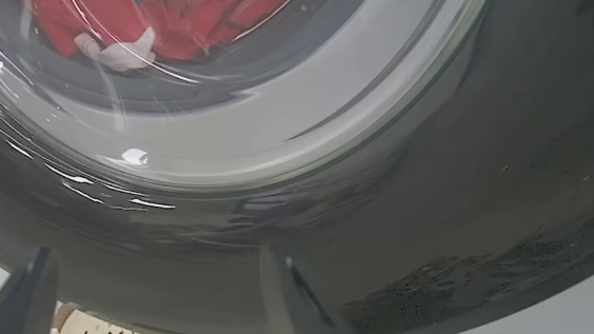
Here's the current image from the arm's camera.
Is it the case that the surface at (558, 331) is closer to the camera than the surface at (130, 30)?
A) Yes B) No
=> B
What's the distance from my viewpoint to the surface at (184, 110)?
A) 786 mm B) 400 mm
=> B
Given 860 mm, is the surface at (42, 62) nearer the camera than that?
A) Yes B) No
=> A
